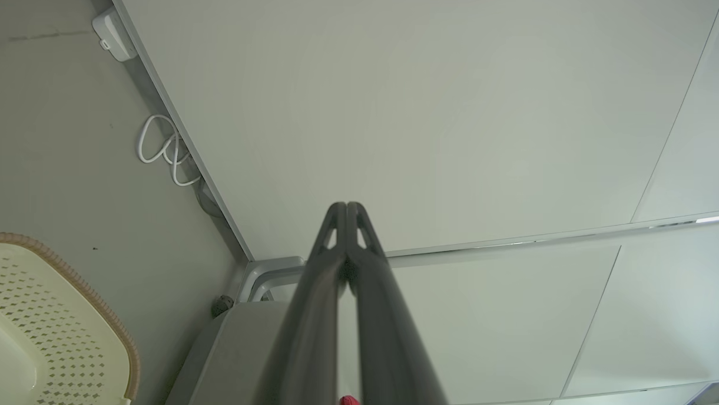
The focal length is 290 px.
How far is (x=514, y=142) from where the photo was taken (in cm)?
68.5

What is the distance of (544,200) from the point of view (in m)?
0.78

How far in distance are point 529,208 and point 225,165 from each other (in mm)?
827

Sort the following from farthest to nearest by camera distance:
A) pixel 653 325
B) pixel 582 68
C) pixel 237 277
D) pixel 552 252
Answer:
pixel 653 325
pixel 237 277
pixel 552 252
pixel 582 68

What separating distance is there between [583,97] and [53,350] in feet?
3.46

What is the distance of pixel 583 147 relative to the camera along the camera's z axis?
0.69 m

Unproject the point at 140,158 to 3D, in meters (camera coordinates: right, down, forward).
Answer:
(-0.494, -0.099, 0.624)

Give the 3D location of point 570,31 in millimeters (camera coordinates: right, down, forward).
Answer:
(422, -340, 547)

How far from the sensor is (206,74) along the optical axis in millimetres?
608

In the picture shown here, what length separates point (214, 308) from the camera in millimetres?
819

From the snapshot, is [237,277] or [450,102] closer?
[450,102]

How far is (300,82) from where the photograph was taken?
2.024 feet

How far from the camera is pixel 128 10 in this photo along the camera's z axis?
537 mm

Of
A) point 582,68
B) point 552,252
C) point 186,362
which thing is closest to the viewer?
point 582,68

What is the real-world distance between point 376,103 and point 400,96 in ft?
0.18

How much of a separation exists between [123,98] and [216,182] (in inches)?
10.86

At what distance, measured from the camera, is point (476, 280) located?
36.99 inches

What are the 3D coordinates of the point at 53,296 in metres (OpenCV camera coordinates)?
(-0.379, 0.118, 0.334)

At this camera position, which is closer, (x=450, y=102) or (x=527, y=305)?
(x=450, y=102)

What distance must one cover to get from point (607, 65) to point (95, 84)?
105.0 cm

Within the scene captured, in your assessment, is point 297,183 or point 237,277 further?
point 237,277

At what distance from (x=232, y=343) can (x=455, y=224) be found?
0.64 meters

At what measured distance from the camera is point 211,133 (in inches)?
27.00
